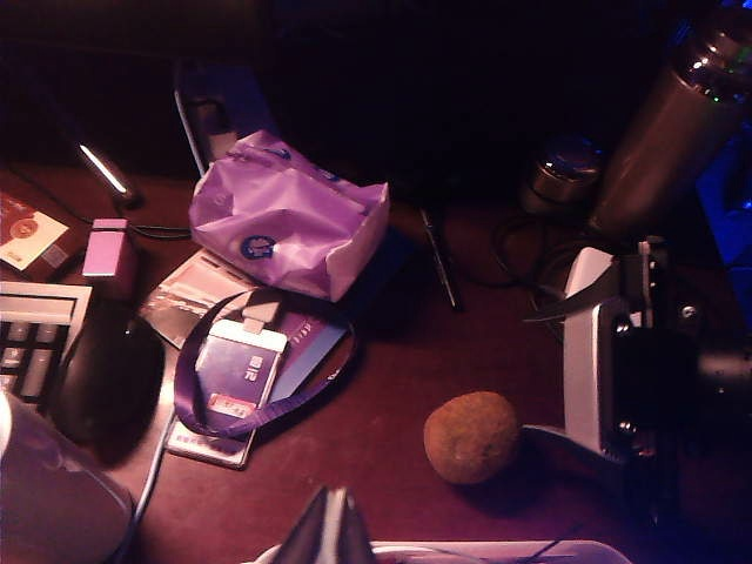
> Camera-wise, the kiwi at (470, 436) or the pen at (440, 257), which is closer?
the kiwi
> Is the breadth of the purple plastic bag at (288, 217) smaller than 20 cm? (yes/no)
yes
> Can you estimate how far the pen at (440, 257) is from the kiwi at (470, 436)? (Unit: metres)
around 0.185 m
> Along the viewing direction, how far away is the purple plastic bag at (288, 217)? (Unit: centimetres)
around 40.3 cm
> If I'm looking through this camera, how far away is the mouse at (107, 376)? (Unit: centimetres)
around 37.3 cm
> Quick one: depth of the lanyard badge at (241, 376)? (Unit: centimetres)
around 41.5 cm
